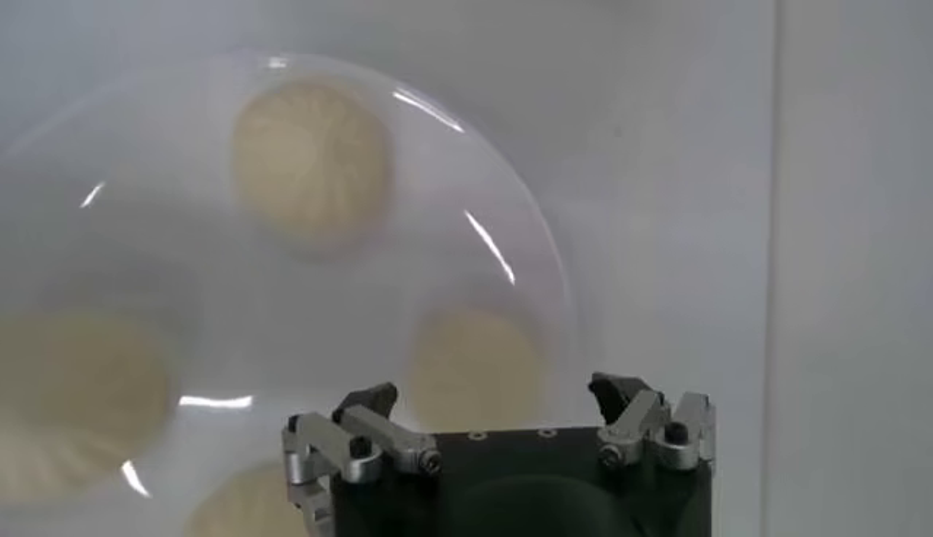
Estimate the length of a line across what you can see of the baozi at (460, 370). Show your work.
Physical size ≈ 8.6 cm
Edges: (411, 370), (544, 370)
Size in pixels = 544 - 411 = 133 px
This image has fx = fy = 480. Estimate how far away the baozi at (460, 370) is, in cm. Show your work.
Depth = focal length × physical size / size in pixels = 480 × 8.6 / 133 = 31.0 cm
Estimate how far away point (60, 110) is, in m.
0.24
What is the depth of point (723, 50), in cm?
40.3
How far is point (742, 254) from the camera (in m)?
0.39
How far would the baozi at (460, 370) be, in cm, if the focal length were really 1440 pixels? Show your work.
Depth = focal length × physical size / size in pixels = 1440 × 8.6 / 133 = 93.1 cm
